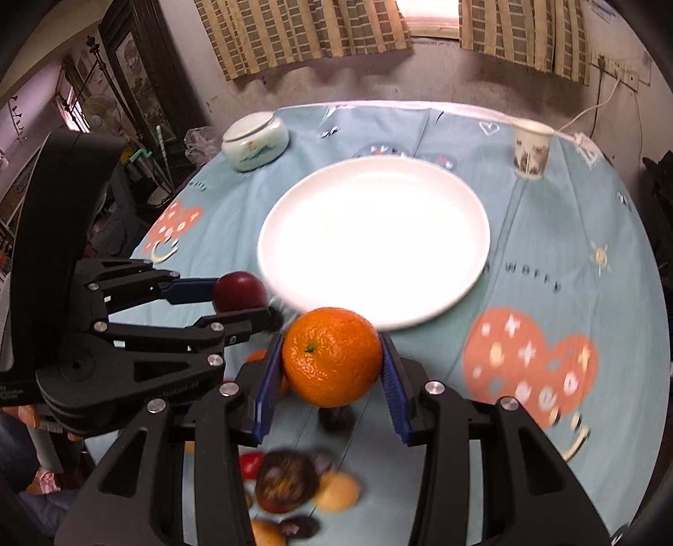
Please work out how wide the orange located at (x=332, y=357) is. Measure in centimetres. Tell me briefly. The orange located at (x=332, y=357) measures 4.1 cm across.
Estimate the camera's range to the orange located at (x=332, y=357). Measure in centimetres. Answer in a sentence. The camera is separated from the orange located at (x=332, y=357) by 9.4 cm.
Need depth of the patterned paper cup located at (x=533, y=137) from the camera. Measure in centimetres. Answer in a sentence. Measured from the camera, the patterned paper cup located at (x=533, y=137) is 23.3 cm away.
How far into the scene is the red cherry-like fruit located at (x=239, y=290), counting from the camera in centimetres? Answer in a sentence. From where the picture was taken, the red cherry-like fruit located at (x=239, y=290) is about 15.4 cm away.
